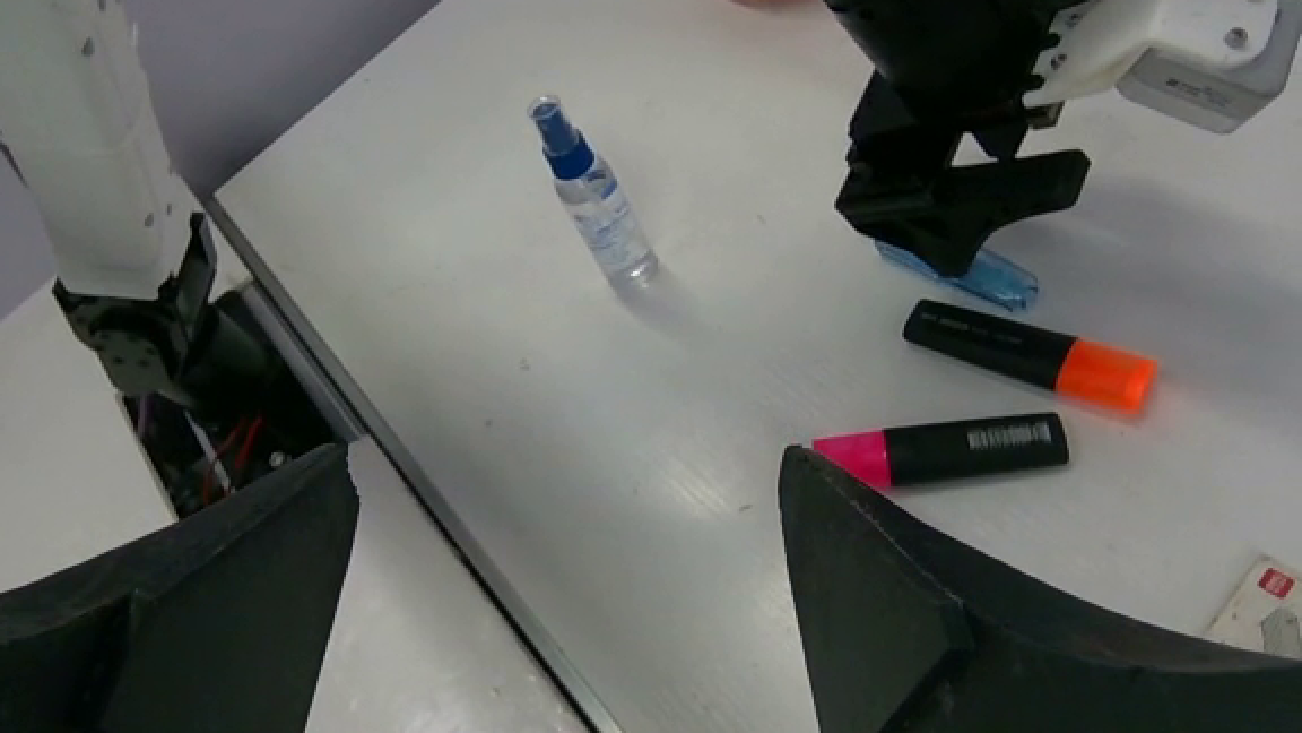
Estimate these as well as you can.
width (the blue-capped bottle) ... 3.0 cm.
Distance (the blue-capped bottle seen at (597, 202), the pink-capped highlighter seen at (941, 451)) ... 20.8 cm.
